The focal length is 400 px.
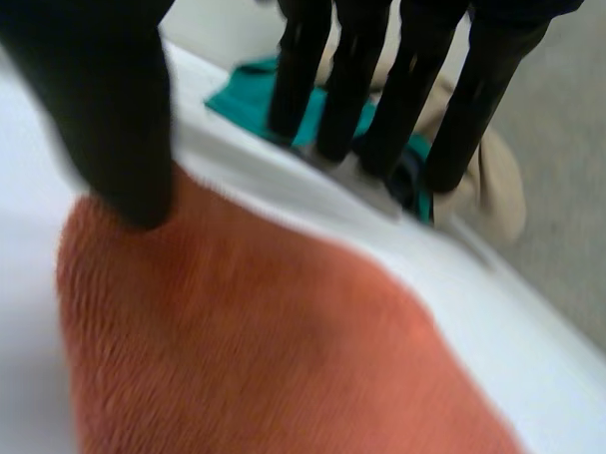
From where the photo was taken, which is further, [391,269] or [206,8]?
[206,8]

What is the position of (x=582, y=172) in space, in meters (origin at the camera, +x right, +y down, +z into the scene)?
(0.463, -0.091, 0.645)

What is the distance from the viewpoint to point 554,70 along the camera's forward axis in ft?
2.353

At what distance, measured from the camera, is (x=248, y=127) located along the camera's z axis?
17.47 inches

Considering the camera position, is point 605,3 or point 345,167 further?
point 605,3

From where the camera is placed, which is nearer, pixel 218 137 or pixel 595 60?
pixel 218 137

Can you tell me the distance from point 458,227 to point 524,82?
1.062ft

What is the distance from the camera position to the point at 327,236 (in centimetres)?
32.8

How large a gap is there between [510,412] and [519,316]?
23.7 centimetres

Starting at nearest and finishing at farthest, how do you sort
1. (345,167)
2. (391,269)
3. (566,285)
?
(391,269) → (345,167) → (566,285)

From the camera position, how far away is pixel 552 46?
0.731 metres

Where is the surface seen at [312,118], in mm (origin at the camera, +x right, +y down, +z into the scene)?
(12, -128, 461)

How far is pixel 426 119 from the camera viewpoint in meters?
0.447

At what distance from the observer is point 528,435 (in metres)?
0.256

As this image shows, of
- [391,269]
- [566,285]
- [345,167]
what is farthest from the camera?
[566,285]

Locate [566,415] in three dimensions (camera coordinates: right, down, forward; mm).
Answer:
(212, 152, 317)

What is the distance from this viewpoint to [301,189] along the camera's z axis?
0.387m

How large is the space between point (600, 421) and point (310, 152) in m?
0.375

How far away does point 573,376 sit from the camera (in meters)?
0.408

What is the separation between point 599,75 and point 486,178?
0.378 m

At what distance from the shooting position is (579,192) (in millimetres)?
643

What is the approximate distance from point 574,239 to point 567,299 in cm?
9.7

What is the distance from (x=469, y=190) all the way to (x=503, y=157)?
3.08 inches
